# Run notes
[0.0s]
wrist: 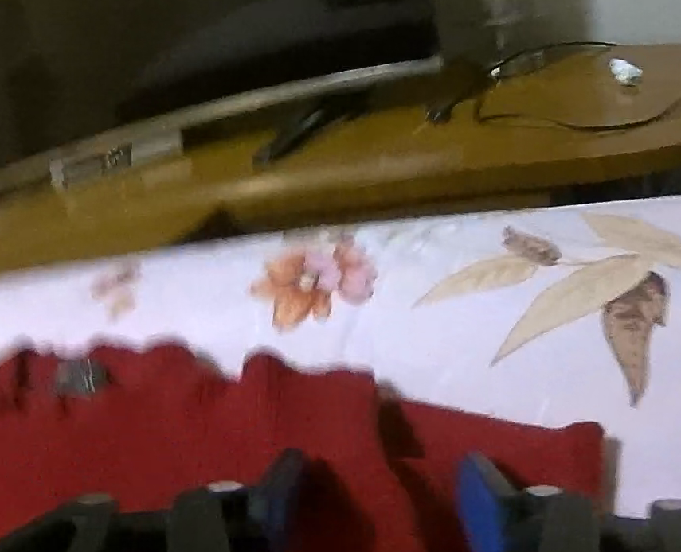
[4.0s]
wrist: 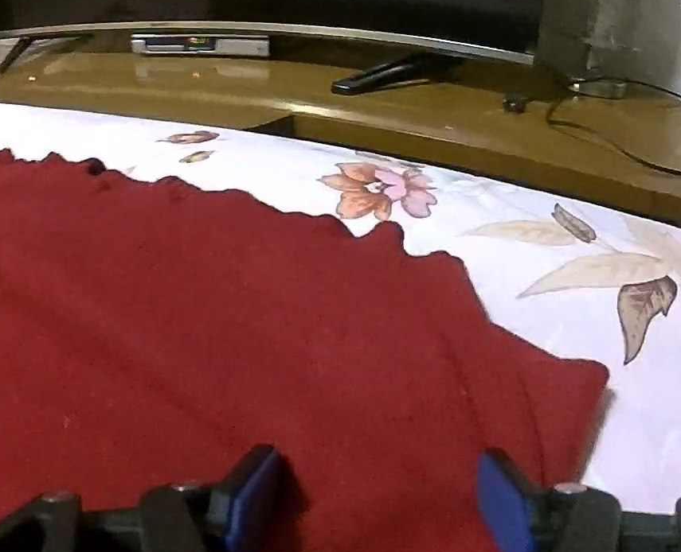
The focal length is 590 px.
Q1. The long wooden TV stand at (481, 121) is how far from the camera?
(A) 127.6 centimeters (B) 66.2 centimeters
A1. B

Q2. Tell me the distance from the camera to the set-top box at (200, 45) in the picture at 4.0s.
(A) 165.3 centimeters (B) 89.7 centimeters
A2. B

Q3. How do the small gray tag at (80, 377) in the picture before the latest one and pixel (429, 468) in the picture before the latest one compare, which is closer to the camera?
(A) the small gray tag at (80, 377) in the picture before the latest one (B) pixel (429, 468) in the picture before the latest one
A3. B

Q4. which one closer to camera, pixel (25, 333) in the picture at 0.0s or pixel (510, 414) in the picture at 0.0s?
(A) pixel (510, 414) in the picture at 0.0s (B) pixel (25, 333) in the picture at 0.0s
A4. A

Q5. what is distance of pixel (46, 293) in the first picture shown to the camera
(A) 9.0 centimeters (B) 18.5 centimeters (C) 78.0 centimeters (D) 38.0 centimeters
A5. D

